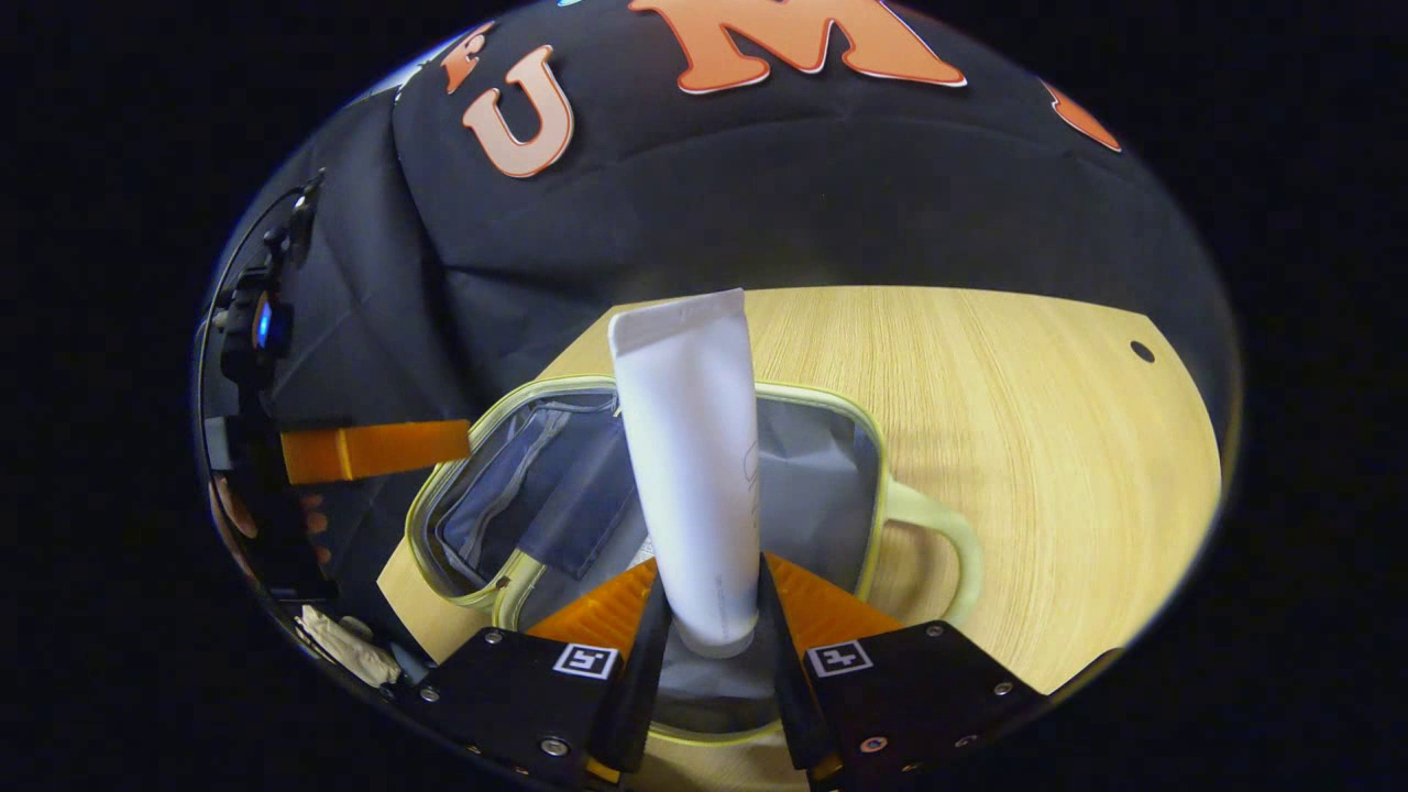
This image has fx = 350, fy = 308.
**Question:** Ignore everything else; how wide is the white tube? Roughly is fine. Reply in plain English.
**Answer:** The width of the white tube is 0.03 m.

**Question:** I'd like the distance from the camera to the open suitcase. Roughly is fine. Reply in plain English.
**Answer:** The distance from the camera to the open suitcase is 0.21 m.

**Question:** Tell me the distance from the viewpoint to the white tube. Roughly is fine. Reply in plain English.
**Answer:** The distance from the camera to the white tube comes out to 0.09 m.

